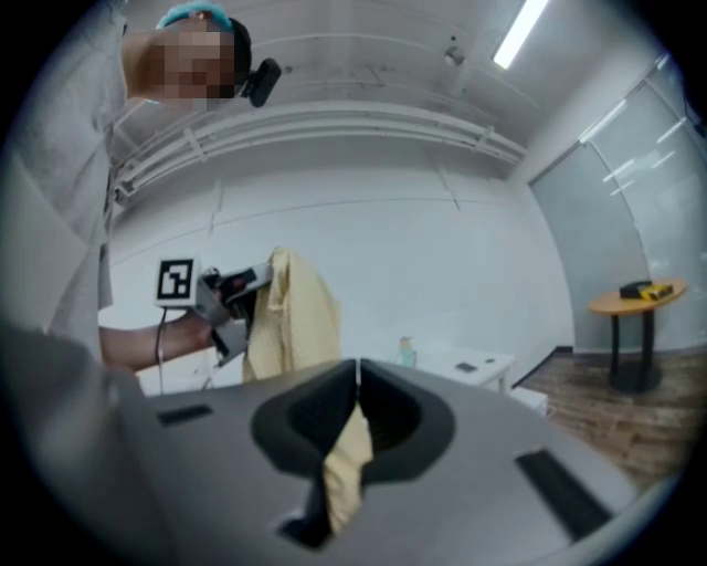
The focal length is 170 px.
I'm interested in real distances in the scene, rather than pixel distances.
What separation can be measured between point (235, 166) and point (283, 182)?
0.750 m

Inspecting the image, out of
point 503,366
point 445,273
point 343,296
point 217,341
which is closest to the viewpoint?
point 217,341

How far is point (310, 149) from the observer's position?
1.566 meters

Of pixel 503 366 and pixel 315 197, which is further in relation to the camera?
pixel 315 197

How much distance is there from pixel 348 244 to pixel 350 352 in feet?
2.691

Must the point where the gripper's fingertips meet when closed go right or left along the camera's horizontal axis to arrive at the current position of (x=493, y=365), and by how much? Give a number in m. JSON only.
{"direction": "right", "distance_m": 0.723}

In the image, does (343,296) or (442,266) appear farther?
(442,266)

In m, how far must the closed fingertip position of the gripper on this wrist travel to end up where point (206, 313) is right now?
0.184

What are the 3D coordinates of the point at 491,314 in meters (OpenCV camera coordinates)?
(1.276, 0.323, 1.317)

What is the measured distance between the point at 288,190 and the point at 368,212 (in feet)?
2.609

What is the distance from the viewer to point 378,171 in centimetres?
156.2

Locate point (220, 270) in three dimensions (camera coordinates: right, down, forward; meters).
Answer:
(-1.143, -0.085, 1.175)

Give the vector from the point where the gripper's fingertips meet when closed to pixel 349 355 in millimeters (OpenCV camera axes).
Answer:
(-42, 485, 1031)

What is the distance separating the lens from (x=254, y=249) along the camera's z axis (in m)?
1.238

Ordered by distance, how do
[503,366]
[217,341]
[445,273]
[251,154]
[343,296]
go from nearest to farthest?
1. [217,341]
2. [503,366]
3. [343,296]
4. [445,273]
5. [251,154]

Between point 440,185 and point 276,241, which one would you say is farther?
point 440,185

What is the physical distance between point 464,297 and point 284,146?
249.9cm

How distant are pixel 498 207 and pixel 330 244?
84.24 inches

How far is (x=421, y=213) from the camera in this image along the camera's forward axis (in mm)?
1463

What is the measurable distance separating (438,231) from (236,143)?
2042mm

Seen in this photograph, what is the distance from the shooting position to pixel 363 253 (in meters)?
1.316

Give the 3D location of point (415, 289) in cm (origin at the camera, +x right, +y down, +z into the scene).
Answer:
(47.8, 6.9, 129.6)

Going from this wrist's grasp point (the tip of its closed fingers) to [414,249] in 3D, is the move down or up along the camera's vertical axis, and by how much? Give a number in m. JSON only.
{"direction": "up", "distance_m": 0.320}

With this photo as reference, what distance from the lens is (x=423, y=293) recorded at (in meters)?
1.293

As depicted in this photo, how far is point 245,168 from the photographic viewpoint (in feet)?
4.751

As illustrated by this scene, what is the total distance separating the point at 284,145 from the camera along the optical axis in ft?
5.115

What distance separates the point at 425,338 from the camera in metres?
1.216
